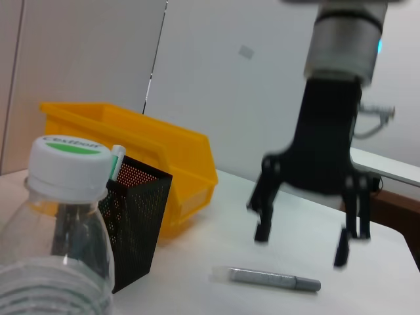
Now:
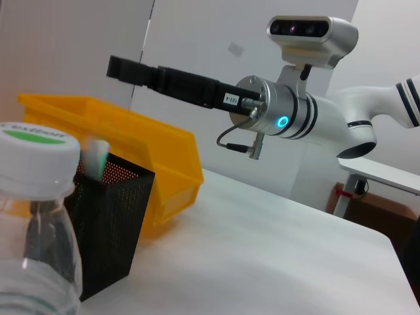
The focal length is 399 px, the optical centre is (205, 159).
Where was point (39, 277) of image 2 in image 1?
[77, 273]
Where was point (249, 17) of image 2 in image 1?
[259, 19]
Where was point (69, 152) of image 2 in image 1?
[104, 161]
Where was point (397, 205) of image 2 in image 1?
[413, 201]
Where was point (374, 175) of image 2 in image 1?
[387, 172]
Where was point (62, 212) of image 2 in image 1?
[96, 214]
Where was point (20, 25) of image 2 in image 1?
[40, 36]
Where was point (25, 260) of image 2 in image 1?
[65, 257]
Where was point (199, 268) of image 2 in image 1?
[215, 266]
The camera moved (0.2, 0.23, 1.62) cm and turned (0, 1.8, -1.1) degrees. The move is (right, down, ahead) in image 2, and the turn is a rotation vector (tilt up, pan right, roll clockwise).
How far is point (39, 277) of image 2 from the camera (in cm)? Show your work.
Match in image 1: (77, 273)
Lens distortion: small
Corrected for the turn = (77, 273) rotated by (0, -1.8, 1.1) degrees = (61, 272)
Parallax in x = 61 - 39 = 22 px
Pixels from centre = 61 - 205 = -144 px
Depth = (focal length * move right - pixels from centre * move ahead) / parallax = (399 * 0.2 - (-144) * 1.62) / 22 = (79.8 - (-233.28)) / 22 = 313.08 / 22 = 14.2 cm
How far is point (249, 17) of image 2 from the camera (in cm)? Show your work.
Match in image 1: (259, 19)
Lens distortion: small
Corrected for the turn = (259, 19) rotated by (0, -1.8, 1.1) degrees = (249, 20)
Parallax in y = 20 - 17 = 3 px, too small to triangulate
Estimated depth: about 83.1 cm
